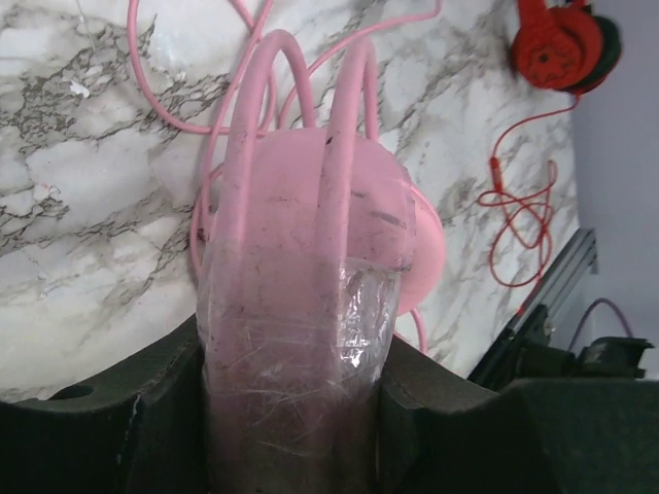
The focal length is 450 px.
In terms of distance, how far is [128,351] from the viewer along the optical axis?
0.24 m

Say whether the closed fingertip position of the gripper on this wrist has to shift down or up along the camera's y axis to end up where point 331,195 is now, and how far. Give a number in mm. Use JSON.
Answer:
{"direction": "up", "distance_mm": 30}

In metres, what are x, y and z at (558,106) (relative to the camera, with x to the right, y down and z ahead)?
(0.321, -0.198, 0.639)

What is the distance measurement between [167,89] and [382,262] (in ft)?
0.66

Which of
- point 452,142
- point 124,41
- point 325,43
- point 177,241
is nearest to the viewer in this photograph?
point 124,41

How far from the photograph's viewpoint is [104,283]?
224mm

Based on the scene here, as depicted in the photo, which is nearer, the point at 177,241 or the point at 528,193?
the point at 177,241

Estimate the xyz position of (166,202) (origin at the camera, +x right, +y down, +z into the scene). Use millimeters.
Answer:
(-91, -25, 245)

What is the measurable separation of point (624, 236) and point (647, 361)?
315 mm

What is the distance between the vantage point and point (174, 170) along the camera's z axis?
0.809 ft

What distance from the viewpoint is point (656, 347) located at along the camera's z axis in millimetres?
509

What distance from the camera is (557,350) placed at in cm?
57.6

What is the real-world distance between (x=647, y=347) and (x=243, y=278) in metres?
0.58

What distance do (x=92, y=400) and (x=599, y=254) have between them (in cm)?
87.9

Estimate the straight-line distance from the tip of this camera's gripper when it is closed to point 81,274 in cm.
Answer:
12.9

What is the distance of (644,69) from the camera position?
0.62 metres

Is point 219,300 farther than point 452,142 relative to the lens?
No

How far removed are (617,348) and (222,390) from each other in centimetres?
57.2

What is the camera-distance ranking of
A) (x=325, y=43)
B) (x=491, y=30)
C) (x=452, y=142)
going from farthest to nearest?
(x=491, y=30) → (x=452, y=142) → (x=325, y=43)

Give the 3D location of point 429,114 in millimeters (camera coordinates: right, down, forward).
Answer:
(92, -123, 418)

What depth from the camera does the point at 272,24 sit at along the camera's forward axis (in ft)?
0.93

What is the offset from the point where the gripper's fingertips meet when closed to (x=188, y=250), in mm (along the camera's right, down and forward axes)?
(-68, -18, 108)

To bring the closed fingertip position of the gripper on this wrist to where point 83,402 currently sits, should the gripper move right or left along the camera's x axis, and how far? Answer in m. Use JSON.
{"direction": "left", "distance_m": 0.022}

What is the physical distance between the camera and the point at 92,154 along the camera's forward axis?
0.21m

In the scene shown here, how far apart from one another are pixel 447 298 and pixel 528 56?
27.4 centimetres

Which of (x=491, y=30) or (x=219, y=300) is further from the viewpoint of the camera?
(x=491, y=30)

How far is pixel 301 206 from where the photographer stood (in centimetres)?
8.5
